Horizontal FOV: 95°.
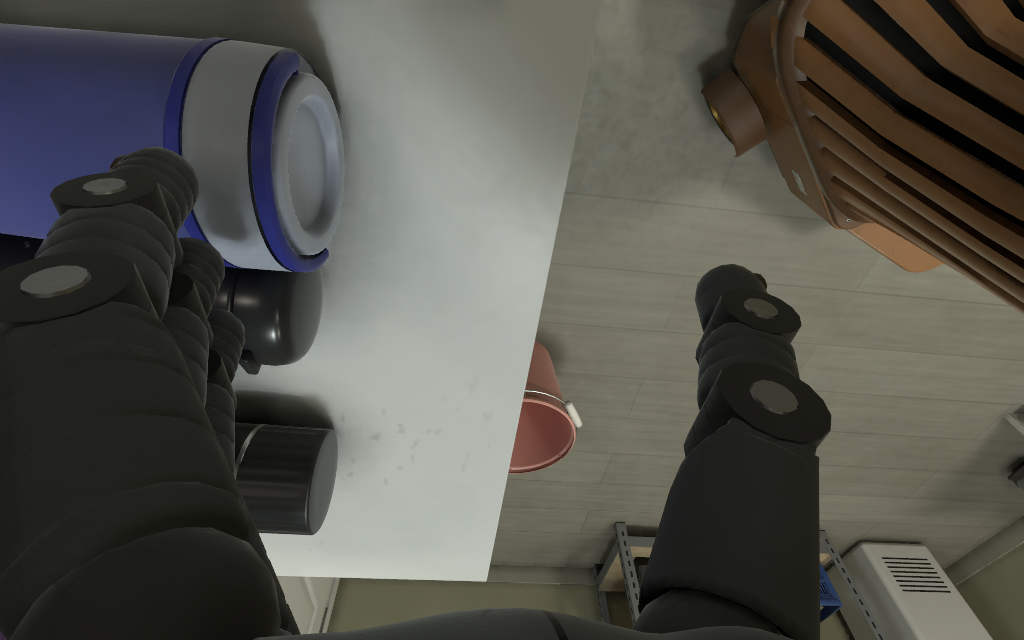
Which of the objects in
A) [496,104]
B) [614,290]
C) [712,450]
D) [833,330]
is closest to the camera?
[712,450]

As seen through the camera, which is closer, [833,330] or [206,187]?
[206,187]

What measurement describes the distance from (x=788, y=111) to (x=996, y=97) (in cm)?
24.4

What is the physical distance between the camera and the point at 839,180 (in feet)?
2.37

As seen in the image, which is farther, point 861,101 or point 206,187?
point 861,101

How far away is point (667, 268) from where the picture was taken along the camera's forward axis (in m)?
1.16

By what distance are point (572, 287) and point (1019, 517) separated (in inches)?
89.47

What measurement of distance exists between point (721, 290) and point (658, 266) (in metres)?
1.07

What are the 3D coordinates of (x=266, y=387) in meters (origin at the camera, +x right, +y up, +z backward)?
(-0.165, -0.045, -0.317)

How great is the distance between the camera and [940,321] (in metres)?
1.28

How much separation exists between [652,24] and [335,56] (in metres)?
0.83

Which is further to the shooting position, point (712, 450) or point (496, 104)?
point (496, 104)

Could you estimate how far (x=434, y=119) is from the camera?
0.21 metres

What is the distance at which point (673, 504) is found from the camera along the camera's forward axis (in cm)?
7.9

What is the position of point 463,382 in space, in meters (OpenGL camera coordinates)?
(-0.033, -0.042, -0.319)

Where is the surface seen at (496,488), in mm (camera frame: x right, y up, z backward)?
(-13, -142, -398)

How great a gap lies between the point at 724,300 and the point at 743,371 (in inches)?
1.11

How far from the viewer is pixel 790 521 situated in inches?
2.76

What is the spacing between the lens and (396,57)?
199mm

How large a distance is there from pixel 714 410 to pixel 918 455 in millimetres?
2145

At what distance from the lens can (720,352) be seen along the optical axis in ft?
0.35

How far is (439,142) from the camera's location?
0.22 meters

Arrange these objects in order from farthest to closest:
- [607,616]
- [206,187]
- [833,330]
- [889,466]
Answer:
[607,616]
[889,466]
[833,330]
[206,187]
